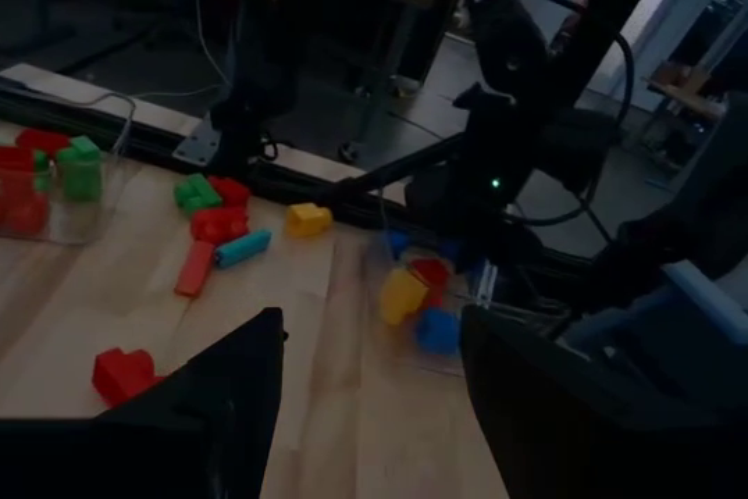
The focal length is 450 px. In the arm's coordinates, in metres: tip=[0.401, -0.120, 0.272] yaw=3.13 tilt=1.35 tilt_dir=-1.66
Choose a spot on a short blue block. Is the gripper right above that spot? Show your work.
Short blue block: pixel (237, 250)
Where the gripper would land: below the image
Offset right in the image ≈ -0.051 m
Offset up in the image ≈ 0.343 m
Image right, in the arm's axes = (cos(yaw), sin(yaw)) = (cos(3.13), sin(3.13)) = (-1.000, 0.012)
Image up, in the arm's axes = (-sin(yaw), cos(yaw)) = (-0.012, -1.000)
Move = offset right * image right + offset up * image up = -0.051 * (-1.000, 0.012) + 0.343 * (-0.012, -1.000) = (0.047, -0.344) m
Goal = tip + move = (0.401, -0.120) + (0.047, -0.344) = (0.448, -0.464) m
Length of the move = sqrt(0.047^2 + (-0.344)^2) = 0.347 m
Lined up (within 0.02 m)? 0.347 >= 0.02, so no
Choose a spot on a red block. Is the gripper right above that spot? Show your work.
Red block: pixel (199, 260)
Where the gripper would land: below the image
Offset right in the image ≈ -0.086 m
Offset up in the image ≈ 0.320 m
Image right, in the arm's axes = (cos(yaw), sin(yaw)) = (cos(3.13), sin(3.13)) = (-1.000, 0.012)
Image up, in the arm's axes = (-sin(yaw), cos(yaw)) = (-0.012, -1.000)
Move = offset right * image right + offset up * image up = -0.086 * (-1.000, 0.012) + 0.320 * (-0.012, -1.000) = (0.082, -0.321) m
Goal = tip + move = (0.401, -0.120) + (0.082, -0.321) = (0.483, -0.441) m
Length of the move = sqrt(0.082^2 + (-0.321)^2) = 0.331 m
Lined up (within 0.02 m)? 0.331 >= 0.02, so no
